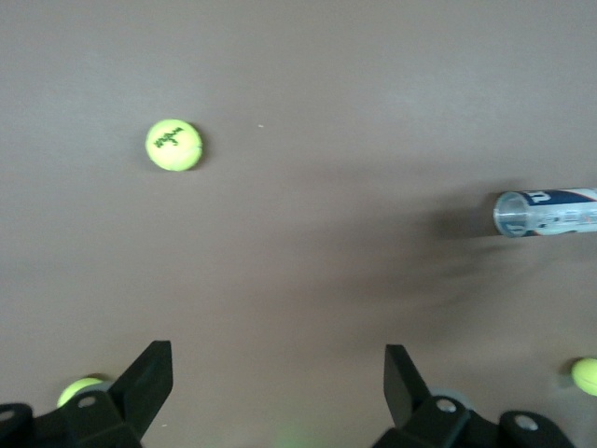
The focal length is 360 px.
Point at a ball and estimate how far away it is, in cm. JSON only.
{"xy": [173, 144], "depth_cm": 46.2}
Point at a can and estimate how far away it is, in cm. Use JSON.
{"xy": [542, 212], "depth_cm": 55.8}
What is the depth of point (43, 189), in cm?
50.9
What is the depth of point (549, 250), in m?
0.658
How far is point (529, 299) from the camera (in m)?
0.676
